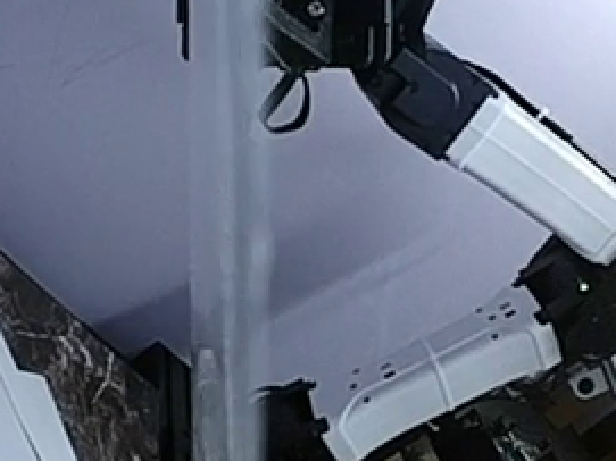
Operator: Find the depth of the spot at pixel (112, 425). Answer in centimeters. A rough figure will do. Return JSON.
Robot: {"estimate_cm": 64}
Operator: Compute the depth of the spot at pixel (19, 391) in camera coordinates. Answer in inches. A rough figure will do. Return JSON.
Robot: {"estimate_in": 22}
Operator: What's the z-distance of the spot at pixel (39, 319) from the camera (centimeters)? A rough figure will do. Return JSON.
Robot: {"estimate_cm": 64}
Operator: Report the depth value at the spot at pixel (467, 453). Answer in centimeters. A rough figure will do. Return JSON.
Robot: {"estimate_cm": 369}
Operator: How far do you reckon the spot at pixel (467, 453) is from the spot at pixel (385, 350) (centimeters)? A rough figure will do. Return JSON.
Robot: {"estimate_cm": 306}
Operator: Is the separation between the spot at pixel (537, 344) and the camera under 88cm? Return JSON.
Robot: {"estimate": true}
